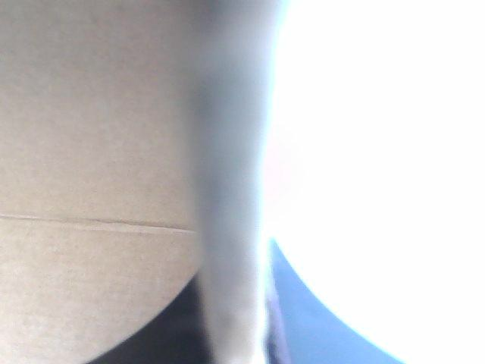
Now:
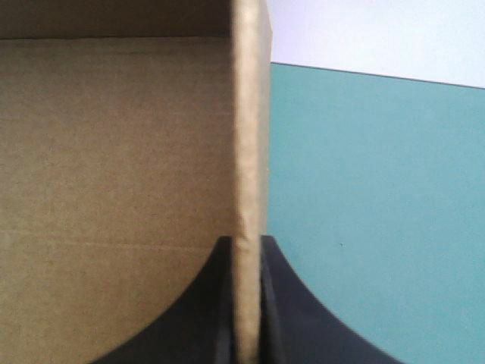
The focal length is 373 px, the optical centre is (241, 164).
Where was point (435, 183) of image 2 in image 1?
out of view
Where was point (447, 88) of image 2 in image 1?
out of view
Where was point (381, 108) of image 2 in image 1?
out of view
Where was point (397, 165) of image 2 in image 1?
out of view
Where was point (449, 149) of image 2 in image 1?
out of view
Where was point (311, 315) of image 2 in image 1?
on the gripper
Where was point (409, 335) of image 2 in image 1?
out of view
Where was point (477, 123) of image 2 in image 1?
out of view
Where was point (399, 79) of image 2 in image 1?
out of view
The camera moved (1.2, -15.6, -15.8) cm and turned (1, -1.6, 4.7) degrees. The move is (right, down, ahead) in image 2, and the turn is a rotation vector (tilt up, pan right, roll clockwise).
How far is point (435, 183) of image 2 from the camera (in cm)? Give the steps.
Match in image 1: out of view, so can't triangulate
Estimated depth ≈ 39.2 cm
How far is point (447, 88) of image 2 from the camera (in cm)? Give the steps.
Match in image 1: out of view, so can't triangulate
Estimated depth ≈ 42.8 cm
